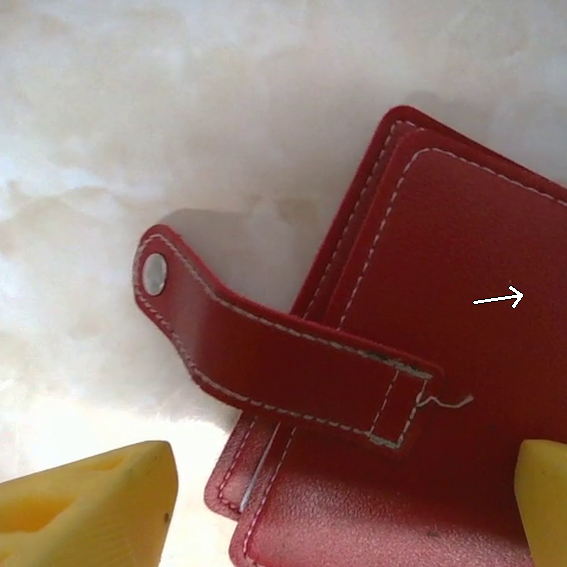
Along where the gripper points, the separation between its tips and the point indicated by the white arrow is 0.010 metres.
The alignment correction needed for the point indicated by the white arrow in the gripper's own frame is 0.033 metres right and 0.033 metres up.
